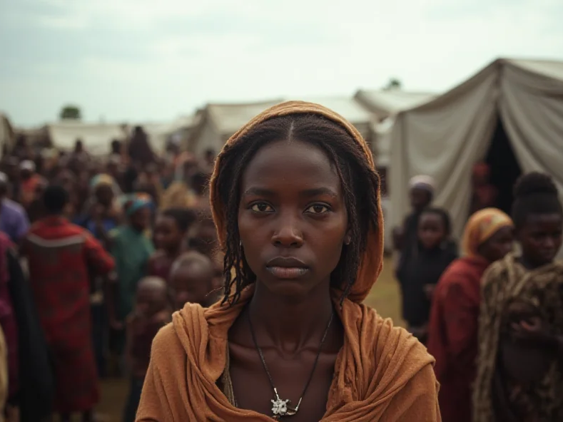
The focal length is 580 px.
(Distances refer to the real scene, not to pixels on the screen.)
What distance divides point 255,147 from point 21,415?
3.26 m

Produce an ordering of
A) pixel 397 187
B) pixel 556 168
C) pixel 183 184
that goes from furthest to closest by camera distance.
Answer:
pixel 397 187
pixel 183 184
pixel 556 168

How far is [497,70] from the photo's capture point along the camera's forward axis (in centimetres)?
646

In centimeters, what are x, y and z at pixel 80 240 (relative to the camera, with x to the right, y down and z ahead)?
(-155, 23, 451)

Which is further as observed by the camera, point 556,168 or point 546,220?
point 556,168

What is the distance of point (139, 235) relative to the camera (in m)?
5.17

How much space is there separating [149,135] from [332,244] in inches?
874

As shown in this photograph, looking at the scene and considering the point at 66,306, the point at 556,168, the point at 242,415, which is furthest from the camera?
the point at 556,168

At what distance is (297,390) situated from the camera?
1354mm

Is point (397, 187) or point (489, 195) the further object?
point (397, 187)

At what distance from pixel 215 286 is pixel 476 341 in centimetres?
160

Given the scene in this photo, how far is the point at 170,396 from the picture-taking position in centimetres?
130

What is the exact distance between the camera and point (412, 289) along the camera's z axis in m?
4.69

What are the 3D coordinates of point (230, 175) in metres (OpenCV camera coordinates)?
(-0.13, -0.09, 1.46)

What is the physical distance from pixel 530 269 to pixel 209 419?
2125mm

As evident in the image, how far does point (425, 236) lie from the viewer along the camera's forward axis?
4557 mm

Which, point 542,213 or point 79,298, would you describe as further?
point 79,298

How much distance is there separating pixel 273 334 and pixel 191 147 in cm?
1526

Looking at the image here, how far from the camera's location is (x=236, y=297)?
4.92 ft

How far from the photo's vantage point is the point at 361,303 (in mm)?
1528

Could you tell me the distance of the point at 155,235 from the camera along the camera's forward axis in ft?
14.9

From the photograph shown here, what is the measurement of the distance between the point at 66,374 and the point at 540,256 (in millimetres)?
3529

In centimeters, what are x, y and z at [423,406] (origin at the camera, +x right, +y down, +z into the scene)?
(31, 43, 128)
